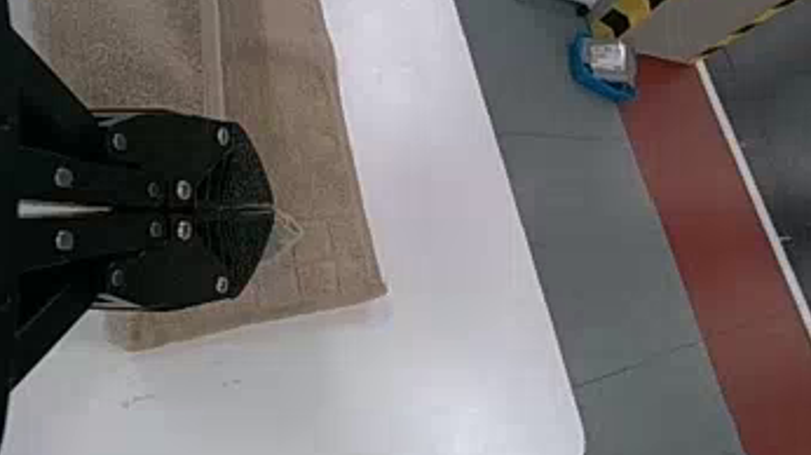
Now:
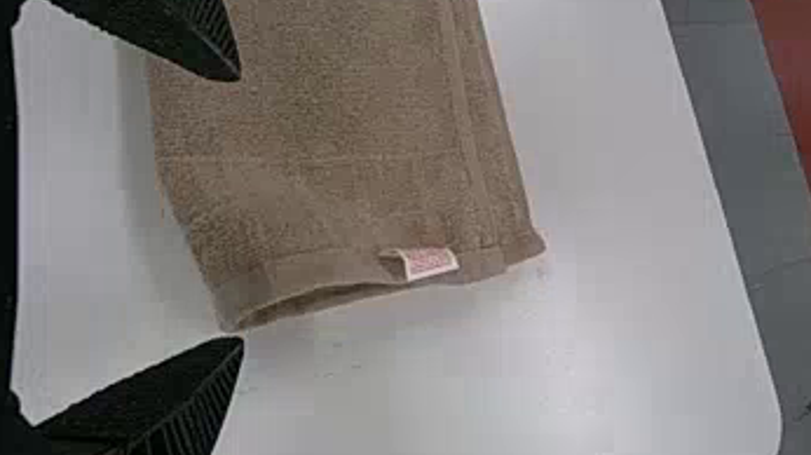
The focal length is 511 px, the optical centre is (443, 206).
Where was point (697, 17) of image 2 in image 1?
[579, 135]
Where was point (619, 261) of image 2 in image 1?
[452, 311]
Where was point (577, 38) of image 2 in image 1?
[425, 148]
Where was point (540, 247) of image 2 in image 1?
[383, 291]
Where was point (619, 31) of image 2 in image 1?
[458, 144]
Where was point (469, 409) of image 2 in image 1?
[324, 419]
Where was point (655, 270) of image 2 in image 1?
[481, 319]
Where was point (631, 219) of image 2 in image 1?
[463, 280]
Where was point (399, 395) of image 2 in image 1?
[267, 405]
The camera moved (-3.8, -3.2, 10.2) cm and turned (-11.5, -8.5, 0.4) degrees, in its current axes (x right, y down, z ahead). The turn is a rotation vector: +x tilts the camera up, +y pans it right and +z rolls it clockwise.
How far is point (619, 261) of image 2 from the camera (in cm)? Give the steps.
Same point in image 1: (452, 311)
Lens distortion: small
Corrected for the turn = (452, 311) rotated by (11.5, 8.5, -0.4) degrees = (528, 207)
Parallax in x = 528 - 619 = -91 px
Pixels from centre = 528 - 443 = 85 px
Depth = (focal length · move right - pixels from centre · move ahead) / parallax = (511 · (-3.8) - 85 · 10.2) / (-91) = (-1941.8 - 867) / (-91) = -2808.8 / (-91) = 30.9 cm
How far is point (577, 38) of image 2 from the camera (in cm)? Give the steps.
Same point in image 1: (425, 148)
Lens distortion: small
Corrected for the turn = (425, 148) rotated by (11.5, 8.5, -0.4) degrees = (501, 39)
Parallax in x = 501 - 577 = -76 px
Pixels from centre = 501 - 443 = 58 px
Depth = (focal length · move right - pixels from centre · move ahead) / parallax = (511 · (-3.8) - 58 · 10.2) / (-76) = (-1941.8 - 591.6) / (-76) = -2533.4 / (-76) = 33.3 cm
